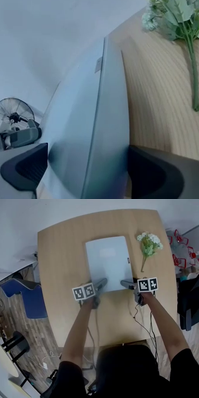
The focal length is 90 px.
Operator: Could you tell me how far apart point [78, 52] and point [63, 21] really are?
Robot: roughly 21.0 cm
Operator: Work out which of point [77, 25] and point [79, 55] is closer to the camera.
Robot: point [77, 25]
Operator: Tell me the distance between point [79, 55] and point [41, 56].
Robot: roughly 29.5 cm
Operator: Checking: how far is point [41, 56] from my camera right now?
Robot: roughly 54.9 cm
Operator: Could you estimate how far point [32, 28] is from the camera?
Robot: roughly 38.7 cm
